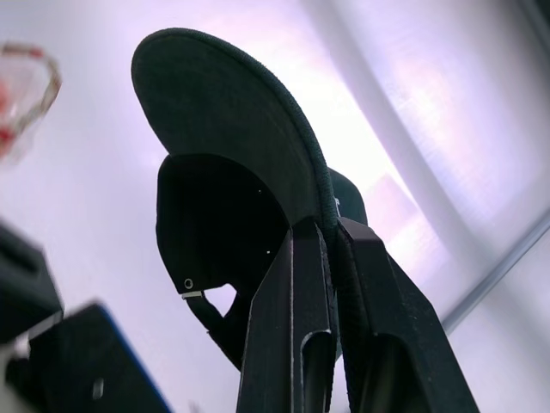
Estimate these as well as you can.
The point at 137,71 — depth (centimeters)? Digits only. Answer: 13.7
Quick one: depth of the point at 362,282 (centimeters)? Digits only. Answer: 6.9
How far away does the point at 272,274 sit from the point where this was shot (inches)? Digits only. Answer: 2.9
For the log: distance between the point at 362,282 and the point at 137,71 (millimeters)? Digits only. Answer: 122
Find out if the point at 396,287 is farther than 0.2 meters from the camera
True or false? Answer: false
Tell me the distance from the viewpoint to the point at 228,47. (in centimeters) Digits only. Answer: 10.5
